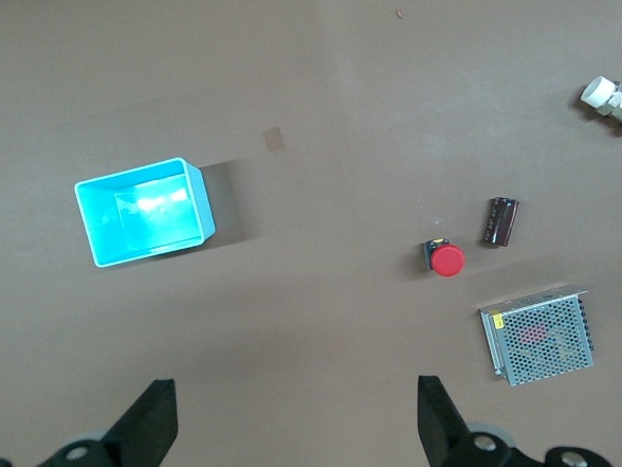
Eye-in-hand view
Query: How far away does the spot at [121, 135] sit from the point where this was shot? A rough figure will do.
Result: 0.57 m.
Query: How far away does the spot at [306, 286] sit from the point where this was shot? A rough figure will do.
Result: 0.57 m.
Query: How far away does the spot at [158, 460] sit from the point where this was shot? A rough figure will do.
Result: 0.14 m.
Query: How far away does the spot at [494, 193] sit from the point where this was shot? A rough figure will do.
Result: 0.54 m.
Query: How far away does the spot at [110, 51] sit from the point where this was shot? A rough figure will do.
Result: 0.56 m.
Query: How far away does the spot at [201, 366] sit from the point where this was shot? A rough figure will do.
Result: 0.59 m.
